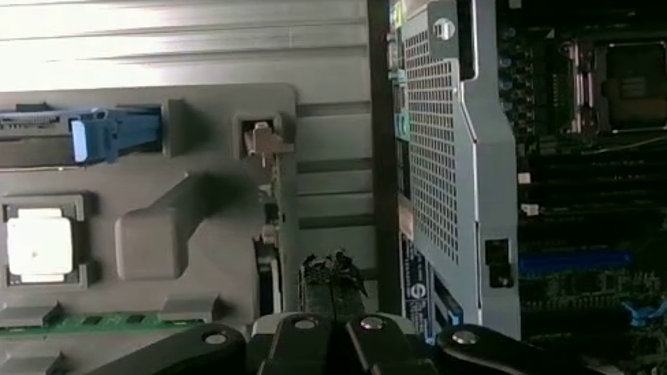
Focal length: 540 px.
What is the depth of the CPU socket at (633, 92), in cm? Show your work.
Real span ≈ 6.6 cm
Edge pixels: (629, 36), (636, 133)
Span in pixels = √((636 - 629)² + (133 - 36)²) = 97 px
Distance = focal length · real span / span in pixels = 540 · 6.6 / 97 = 36.7 cm
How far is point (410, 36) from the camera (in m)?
0.306
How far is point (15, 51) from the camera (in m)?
0.369
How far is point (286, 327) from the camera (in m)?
0.107
